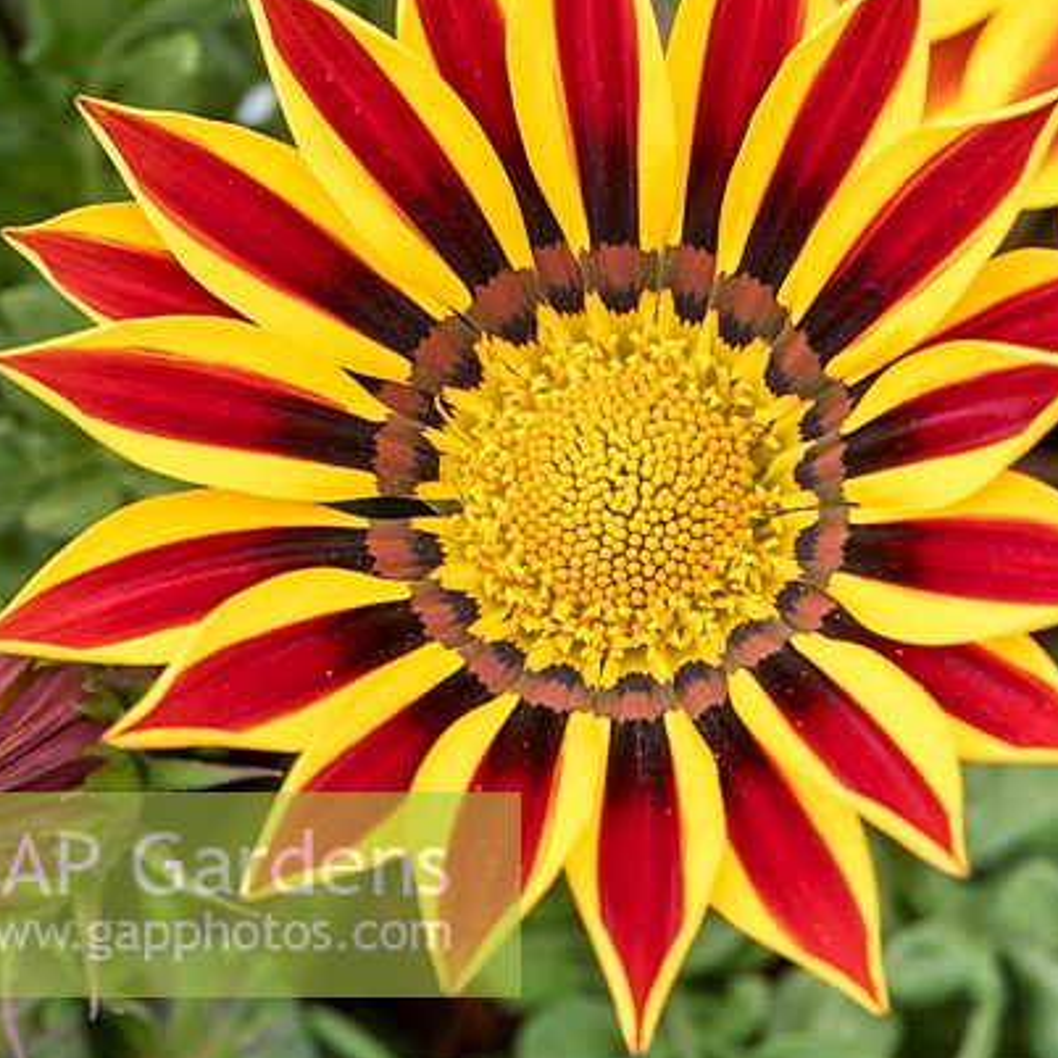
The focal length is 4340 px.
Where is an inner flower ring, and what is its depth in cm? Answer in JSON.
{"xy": [622, 482], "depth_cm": 28.5}
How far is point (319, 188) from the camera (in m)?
0.274
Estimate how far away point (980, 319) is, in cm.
26.9
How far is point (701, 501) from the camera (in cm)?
28.5
